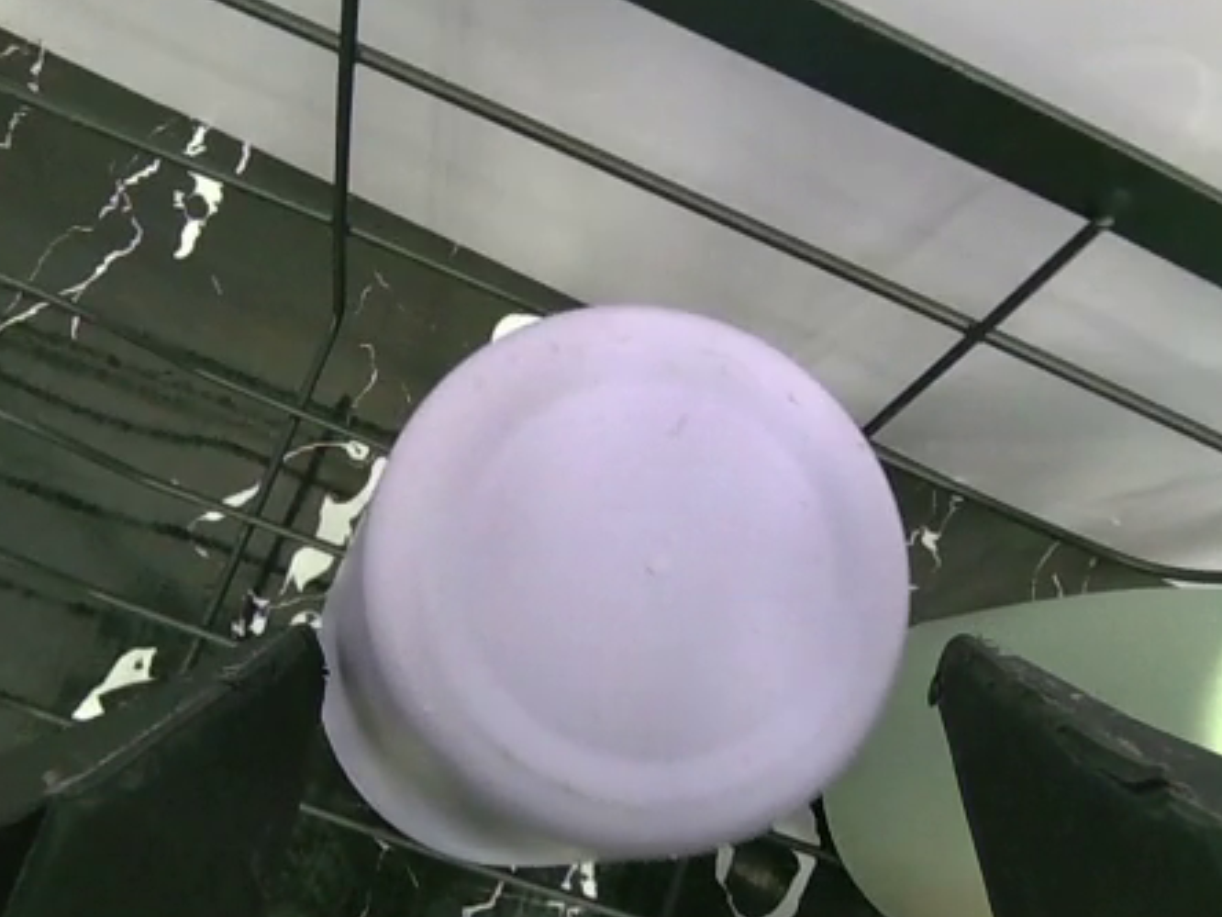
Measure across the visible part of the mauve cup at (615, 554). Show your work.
Physical size ≈ 5.9 cm
Edge pixels: (615, 309), (615, 857)
Apparent size = 857 − 309 = 548 px
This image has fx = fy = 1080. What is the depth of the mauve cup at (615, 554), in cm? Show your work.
Depth = focal length × physical size / apparent size = 1080 × 5.9 / 548 = 11.6 cm
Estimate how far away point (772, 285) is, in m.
0.25
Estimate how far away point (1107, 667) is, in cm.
17.4
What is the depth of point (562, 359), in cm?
11.6
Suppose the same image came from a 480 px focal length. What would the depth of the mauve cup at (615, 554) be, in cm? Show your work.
Depth = focal length × physical size / apparent size = 480 × 5.9 / 548 = 5.2 cm
